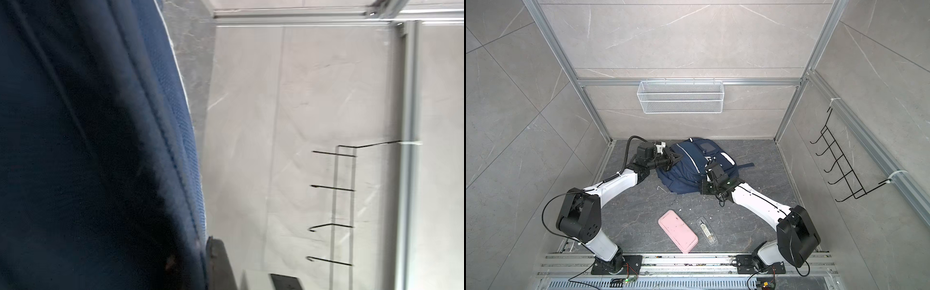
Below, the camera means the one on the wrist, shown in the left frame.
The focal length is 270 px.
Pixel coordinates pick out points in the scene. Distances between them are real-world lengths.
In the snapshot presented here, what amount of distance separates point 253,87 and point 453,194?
1.598 ft

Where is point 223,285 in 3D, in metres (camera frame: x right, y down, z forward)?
(-0.003, 0.035, 0.081)

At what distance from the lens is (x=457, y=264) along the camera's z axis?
2.179 ft

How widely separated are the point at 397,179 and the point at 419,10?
0.361 m

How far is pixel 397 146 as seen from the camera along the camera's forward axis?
2.238 ft

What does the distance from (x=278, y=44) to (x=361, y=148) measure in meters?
0.319

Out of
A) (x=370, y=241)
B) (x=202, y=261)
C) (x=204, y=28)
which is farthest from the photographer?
(x=370, y=241)

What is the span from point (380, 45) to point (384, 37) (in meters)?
0.018

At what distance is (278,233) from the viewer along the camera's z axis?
0.745 metres

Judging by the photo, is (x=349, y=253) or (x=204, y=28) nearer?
(x=204, y=28)

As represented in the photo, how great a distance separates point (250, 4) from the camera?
68.3 cm

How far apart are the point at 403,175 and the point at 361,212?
0.120 m

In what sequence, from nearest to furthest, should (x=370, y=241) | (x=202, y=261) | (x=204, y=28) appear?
(x=202, y=261) < (x=204, y=28) < (x=370, y=241)

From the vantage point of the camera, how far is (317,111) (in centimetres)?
72.1

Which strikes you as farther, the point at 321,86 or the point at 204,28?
the point at 321,86

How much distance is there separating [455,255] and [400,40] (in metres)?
0.450

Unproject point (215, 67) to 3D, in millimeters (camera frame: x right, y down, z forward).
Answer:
(-51, -214, 774)

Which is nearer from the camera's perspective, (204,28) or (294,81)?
(204,28)

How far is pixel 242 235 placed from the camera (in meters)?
0.770

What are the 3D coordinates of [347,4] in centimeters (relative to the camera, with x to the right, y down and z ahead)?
(27.8, -32.1, 66.2)

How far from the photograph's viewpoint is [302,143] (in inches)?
28.79

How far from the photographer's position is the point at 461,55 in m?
0.651

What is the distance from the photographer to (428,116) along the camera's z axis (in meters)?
0.666
